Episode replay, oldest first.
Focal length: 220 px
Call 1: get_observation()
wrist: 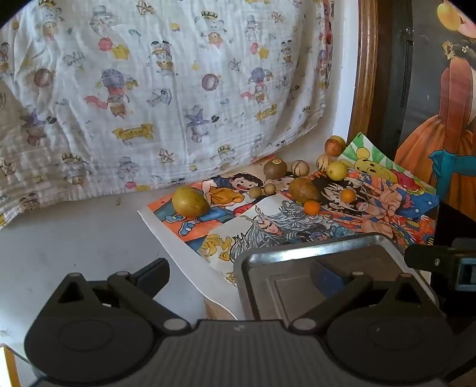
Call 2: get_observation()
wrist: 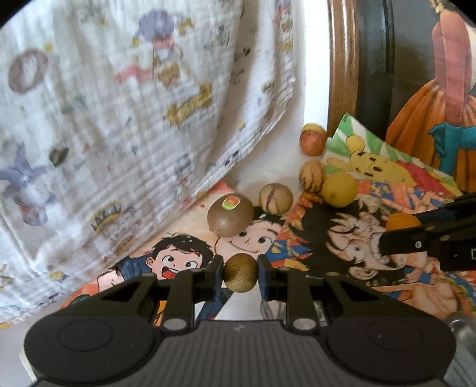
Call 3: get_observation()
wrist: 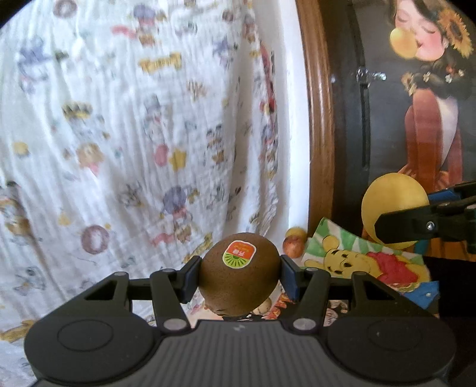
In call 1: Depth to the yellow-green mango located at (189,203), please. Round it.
0.39 metres

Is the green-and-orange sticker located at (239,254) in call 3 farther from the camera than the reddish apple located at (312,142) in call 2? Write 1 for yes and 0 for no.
0

